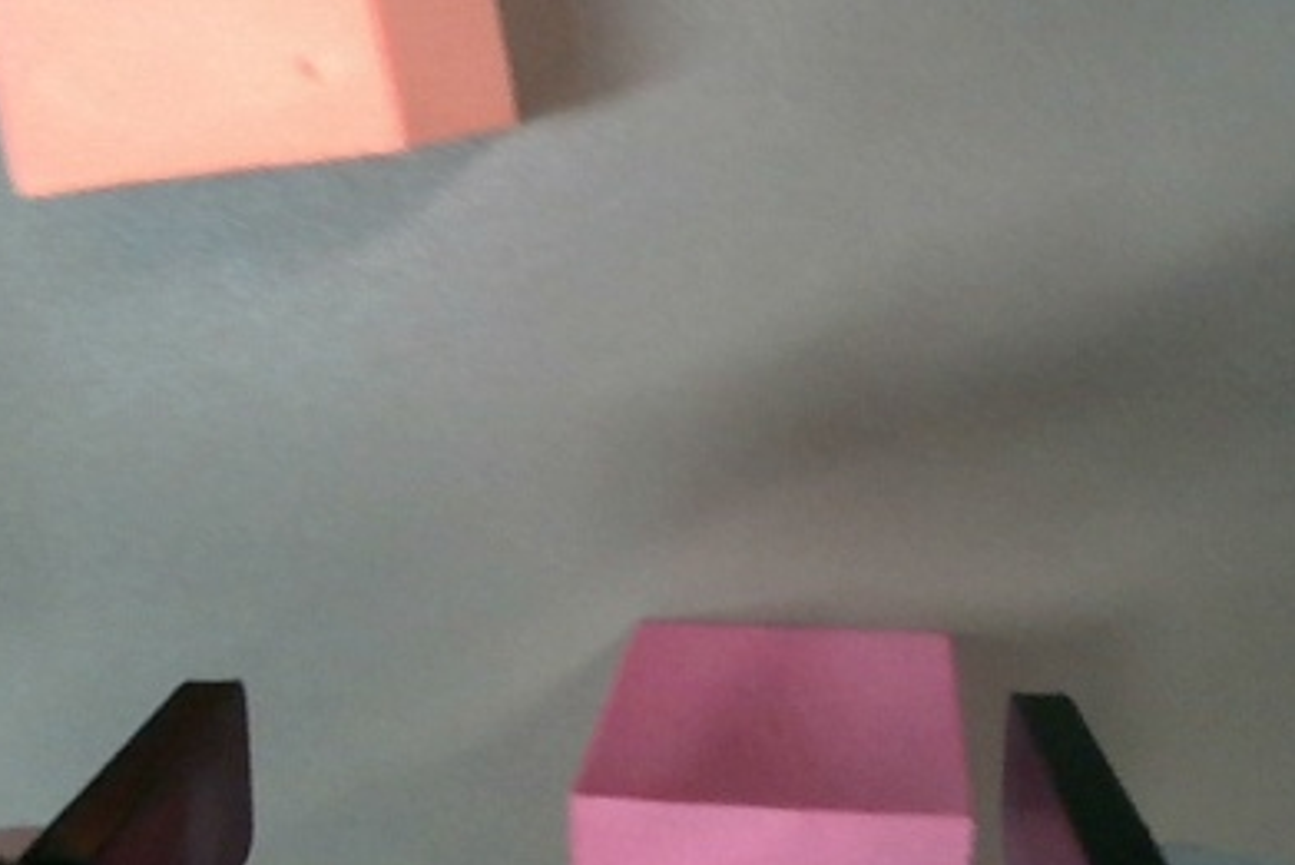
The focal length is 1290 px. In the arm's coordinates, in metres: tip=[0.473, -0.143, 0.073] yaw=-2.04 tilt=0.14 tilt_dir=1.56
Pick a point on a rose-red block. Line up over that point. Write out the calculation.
Rose-red block: pixel (783, 826)
Going straight down, the gripper lands at: (709, 536)
Offset right in the image: about 0.017 m
Offset up in the image: about -0.023 m
Image right, in the arm's axes = (cos(yaw), sin(yaw)) = (cos(-2.04), sin(-2.04)) = (-0.452, -0.892)
Image up, in the arm's axes = (-sin(yaw), cos(yaw)) = (0.892, -0.452)
Move = offset right * image right + offset up * image up = 0.017 * (-0.452, -0.892) + (-0.023) * (0.892, -0.452) = (-0.028, -0.005) m
New position = tip + move = (0.473, -0.143) + (-0.028, -0.005) = (0.445, -0.148) m
Distance to move = sqrt((-0.028)^2 + (-0.005)^2) = 0.028 m
Already lined up (within 0.02 m)? 0.028 >= 0.02, so no
